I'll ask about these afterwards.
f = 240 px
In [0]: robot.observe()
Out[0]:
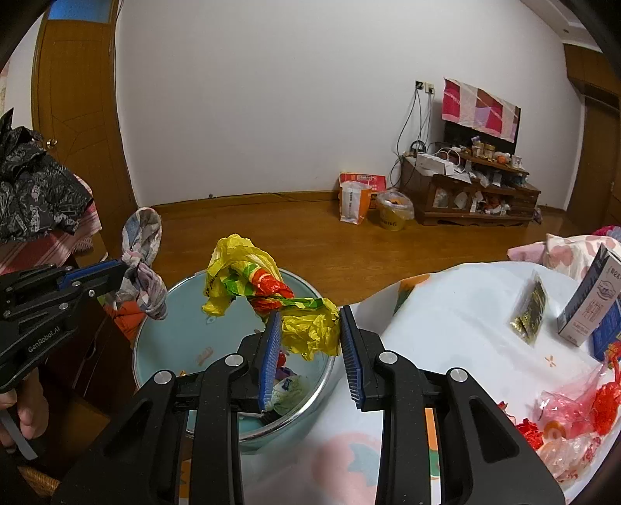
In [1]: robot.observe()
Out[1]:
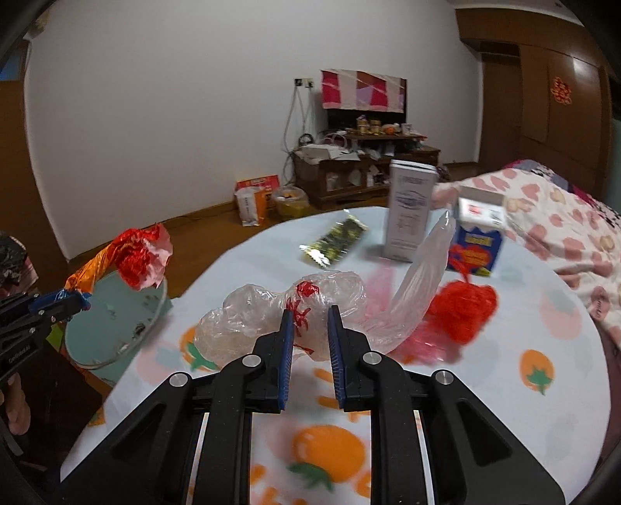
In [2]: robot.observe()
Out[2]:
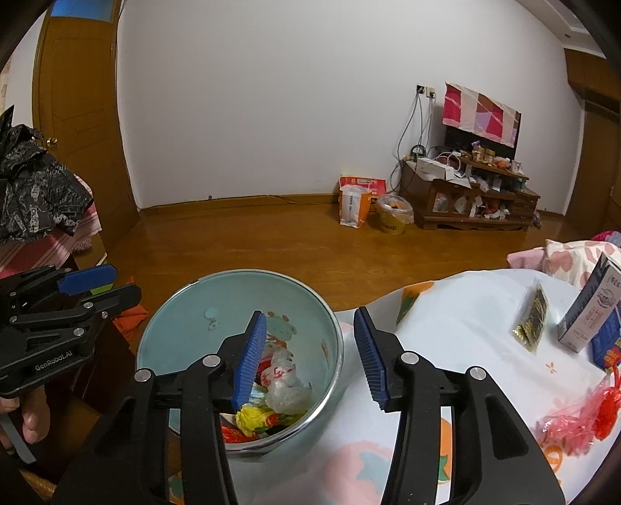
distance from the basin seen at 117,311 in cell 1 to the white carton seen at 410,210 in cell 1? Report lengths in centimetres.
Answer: About 53.8 cm apart.
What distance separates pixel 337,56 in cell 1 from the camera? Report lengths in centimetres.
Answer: I'd estimate 161.9 cm.
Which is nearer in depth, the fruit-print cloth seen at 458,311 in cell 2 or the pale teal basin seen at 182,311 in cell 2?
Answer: Closer: the fruit-print cloth
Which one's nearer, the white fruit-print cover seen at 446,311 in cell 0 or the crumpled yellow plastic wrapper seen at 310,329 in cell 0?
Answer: The crumpled yellow plastic wrapper is the nearer one.
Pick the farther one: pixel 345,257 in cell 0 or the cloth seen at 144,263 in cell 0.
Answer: Pixel 345,257 in cell 0 is further away.
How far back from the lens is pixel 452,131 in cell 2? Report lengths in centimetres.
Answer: About 146.1 cm from the camera.
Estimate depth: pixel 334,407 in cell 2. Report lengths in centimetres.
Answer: Estimated at 16.5 cm.
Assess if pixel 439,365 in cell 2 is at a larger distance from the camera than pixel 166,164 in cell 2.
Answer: nope
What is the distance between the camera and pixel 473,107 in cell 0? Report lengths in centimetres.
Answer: Its depth is about 130.5 cm.
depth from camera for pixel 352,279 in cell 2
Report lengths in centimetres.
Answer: Estimated at 120.4 cm.
